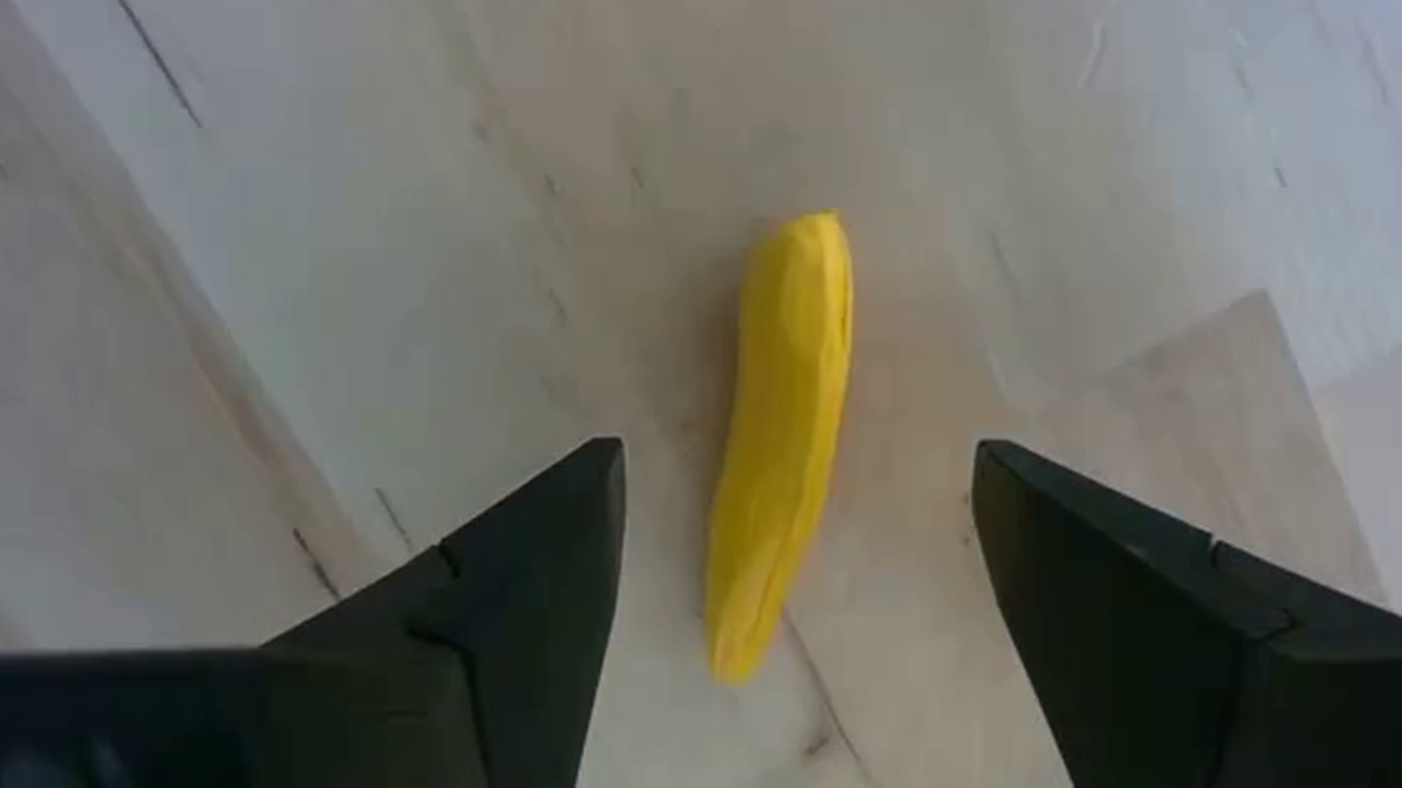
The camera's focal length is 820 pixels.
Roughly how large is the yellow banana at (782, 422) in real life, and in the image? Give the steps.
Actual size ≈ 6.6 cm
Edge pixels: (749, 677), (810, 215)
Size in pixels = sqrt((810 - 749)^2 + (677 - 215)^2) = 466 px
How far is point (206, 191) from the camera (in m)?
0.10
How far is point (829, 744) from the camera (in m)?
0.13
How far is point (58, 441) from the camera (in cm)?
10.8
